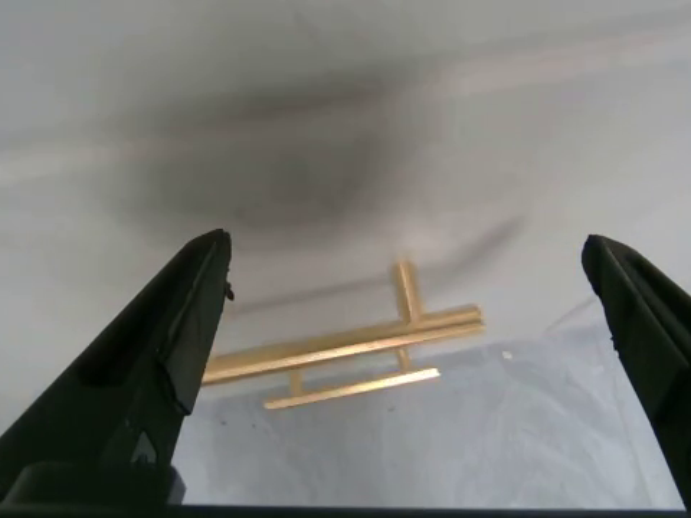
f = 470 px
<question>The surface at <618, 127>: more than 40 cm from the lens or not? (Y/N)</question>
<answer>N.</answer>
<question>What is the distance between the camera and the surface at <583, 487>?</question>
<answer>58.5 cm.</answer>
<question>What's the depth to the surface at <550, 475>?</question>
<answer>59.5 cm.</answer>
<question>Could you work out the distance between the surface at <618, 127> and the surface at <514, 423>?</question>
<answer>54.5 cm.</answer>
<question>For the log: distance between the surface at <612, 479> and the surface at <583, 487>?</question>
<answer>3.8 cm.</answer>
